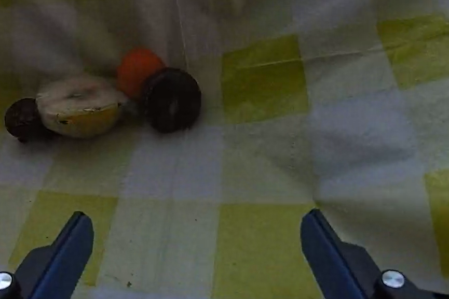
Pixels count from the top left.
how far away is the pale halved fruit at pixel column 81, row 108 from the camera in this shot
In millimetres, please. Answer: Roughly 191 mm from the viewpoint.
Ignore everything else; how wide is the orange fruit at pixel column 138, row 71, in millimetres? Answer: I'd estimate 34 mm.
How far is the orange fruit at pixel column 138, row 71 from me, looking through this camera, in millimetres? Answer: Somewhere near 206 mm.
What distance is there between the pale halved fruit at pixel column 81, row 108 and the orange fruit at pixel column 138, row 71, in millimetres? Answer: Roughly 45 mm in a straight line.
